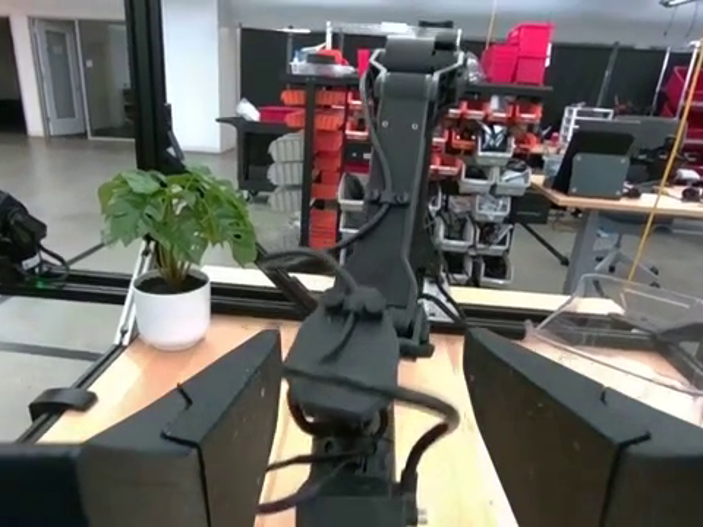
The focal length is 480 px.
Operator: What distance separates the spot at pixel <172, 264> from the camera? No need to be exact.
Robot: roughly 59 cm
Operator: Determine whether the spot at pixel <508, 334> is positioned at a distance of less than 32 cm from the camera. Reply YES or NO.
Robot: NO
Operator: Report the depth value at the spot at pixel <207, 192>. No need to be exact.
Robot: roughly 58 cm
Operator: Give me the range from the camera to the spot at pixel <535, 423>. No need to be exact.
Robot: roughly 8 cm
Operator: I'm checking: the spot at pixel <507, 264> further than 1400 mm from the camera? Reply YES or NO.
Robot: YES
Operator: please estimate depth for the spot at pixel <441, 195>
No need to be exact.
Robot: roughly 235 cm
